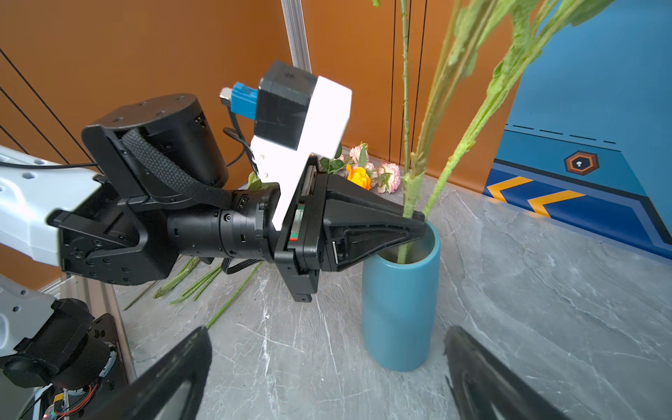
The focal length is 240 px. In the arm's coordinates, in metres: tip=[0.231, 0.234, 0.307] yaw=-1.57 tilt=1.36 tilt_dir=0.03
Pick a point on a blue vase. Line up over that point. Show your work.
Blue vase: pixel (400, 287)
Going straight down, the gripper lands: below the image
Error right in the image ≈ 0.056 m
Error up in the image ≈ 0.082 m
Image right, in the arm's axes = (cos(yaw), sin(yaw)) = (cos(-1.57), sin(-1.57)) = (0.001, -1.000)
Image up, in the arm's axes = (-sin(yaw), cos(yaw)) = (1.000, 0.001)
Move = error right · image right + error up · image up = 0.056 · (0.001, -1.000) + 0.082 · (1.000, 0.001) = (0.082, -0.056) m
New position = tip + move = (0.231, 0.234) + (0.082, -0.056) = (0.313, 0.178) m
Length of the move = √(0.082² + (-0.056)²) = 0.099 m
Lined up before moving (within 0.02 m)? 0.099 ≥ 0.02, so no
